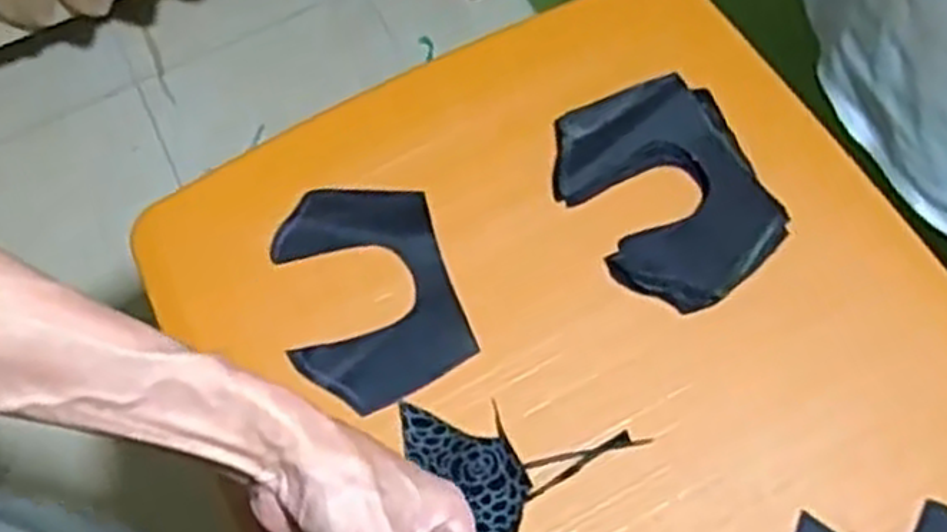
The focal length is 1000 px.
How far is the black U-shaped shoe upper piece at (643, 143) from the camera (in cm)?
68.9
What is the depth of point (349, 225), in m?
0.667
